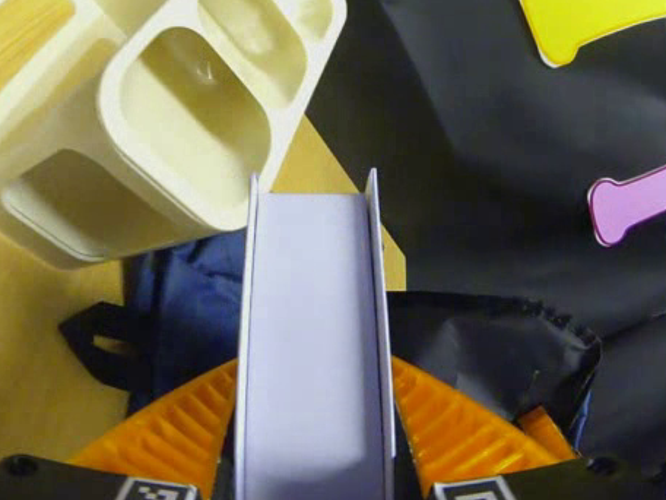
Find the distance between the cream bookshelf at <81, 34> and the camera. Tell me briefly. About 281 mm from the camera.
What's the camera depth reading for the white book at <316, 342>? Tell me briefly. Its depth is about 118 mm.
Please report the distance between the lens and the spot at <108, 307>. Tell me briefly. Estimated at 262 mm.
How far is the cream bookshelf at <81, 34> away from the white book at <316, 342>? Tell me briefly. Roughly 327 mm in a straight line.
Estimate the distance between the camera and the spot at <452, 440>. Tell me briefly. Estimated at 98 mm.
